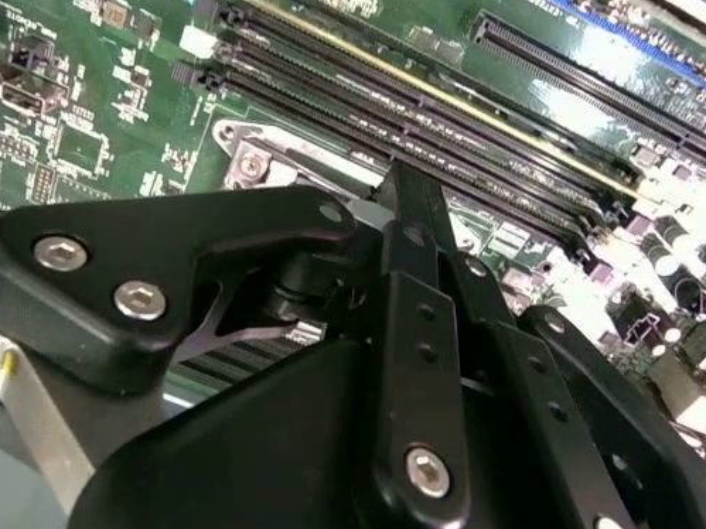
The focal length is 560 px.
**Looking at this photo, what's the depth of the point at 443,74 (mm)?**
Depth: 175 mm.

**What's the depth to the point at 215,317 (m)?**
0.098 m from the camera.

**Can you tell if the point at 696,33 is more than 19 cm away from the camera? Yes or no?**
No.

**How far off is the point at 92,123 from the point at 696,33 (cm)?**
Straight line: 18.1 cm.

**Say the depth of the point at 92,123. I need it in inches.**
Depth: 7.6 in.

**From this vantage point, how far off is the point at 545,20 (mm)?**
Its depth is about 165 mm.

